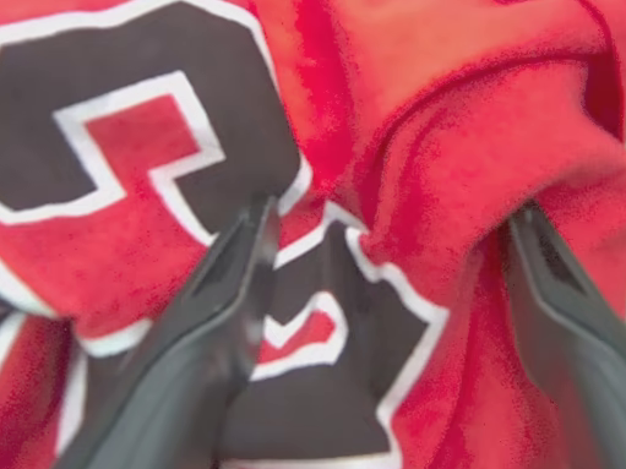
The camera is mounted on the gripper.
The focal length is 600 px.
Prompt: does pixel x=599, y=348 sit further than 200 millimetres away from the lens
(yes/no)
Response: no

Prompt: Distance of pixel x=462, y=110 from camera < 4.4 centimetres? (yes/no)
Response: no

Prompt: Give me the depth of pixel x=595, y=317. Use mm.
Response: 73

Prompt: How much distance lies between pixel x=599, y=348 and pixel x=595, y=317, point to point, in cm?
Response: 0.5

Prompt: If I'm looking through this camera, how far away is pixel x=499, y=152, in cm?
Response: 9.2

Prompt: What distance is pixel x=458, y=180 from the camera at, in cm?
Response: 9.2

